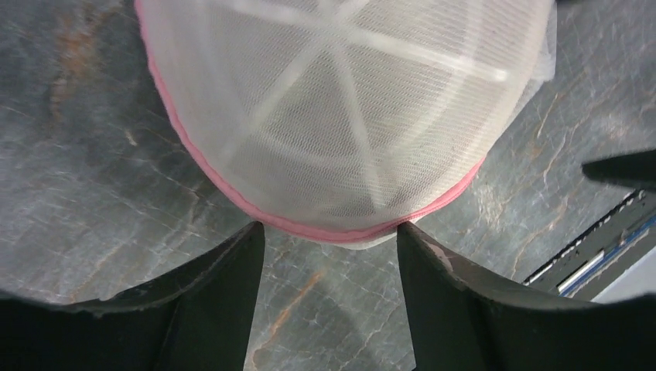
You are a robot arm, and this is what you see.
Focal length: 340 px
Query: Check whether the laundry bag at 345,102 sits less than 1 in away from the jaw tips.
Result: nope
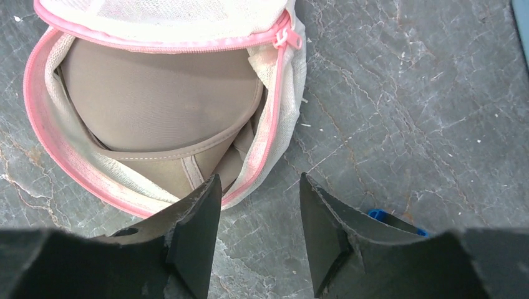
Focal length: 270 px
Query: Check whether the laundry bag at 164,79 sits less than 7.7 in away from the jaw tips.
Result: yep
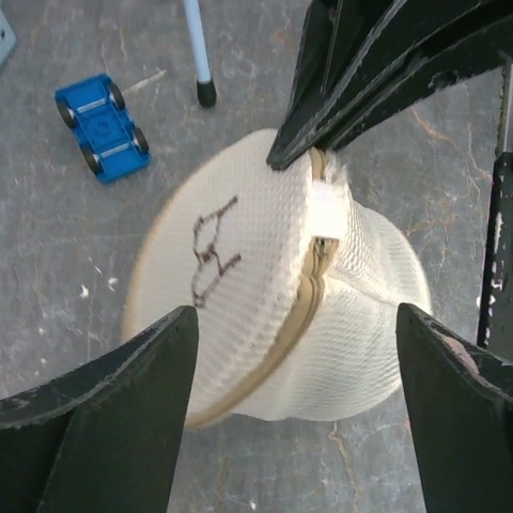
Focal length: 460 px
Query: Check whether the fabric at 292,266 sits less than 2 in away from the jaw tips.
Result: yep
